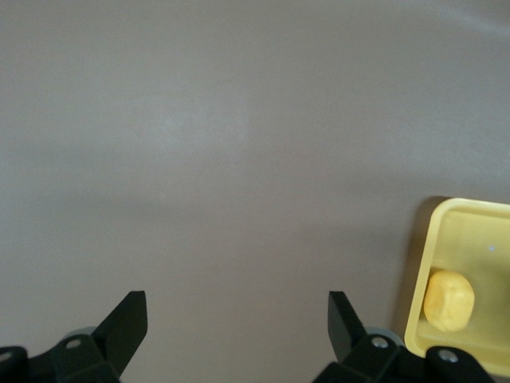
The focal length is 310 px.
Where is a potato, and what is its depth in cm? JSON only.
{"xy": [448, 300], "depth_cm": 44.9}
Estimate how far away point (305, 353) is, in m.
0.54
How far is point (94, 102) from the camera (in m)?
0.53
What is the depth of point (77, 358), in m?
0.10
